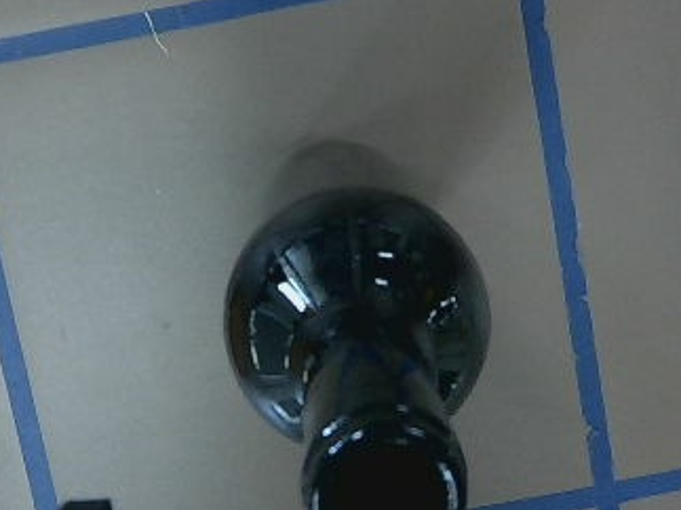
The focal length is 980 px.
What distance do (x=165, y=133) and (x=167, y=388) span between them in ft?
0.362

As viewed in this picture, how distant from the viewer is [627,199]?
414mm

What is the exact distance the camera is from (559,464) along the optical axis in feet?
1.440

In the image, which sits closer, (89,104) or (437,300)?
(437,300)

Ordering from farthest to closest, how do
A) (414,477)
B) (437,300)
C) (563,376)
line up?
1. (563,376)
2. (437,300)
3. (414,477)

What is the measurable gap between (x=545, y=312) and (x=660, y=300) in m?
0.050

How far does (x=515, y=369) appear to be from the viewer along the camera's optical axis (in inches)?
16.88

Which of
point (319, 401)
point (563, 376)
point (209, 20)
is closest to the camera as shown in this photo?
point (319, 401)

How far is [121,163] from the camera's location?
40.4cm

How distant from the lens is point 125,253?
0.413 metres

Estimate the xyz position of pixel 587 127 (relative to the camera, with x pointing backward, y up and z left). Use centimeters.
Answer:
(-40.7, 5.4, -10.4)

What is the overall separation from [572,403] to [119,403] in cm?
19.6

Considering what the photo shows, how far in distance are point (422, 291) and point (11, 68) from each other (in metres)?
0.229

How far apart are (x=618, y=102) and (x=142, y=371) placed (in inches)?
9.15

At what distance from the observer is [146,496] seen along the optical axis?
43.7 cm

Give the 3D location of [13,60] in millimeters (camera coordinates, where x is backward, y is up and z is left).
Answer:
(-394, 80, 134)

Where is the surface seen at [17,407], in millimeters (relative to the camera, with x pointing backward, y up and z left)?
(-426, -65, 139)

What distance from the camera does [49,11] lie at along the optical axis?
390mm

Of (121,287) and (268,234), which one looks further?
(121,287)

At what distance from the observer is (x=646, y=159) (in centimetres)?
41.1

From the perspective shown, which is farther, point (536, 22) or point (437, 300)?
point (536, 22)

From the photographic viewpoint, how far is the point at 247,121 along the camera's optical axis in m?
0.402
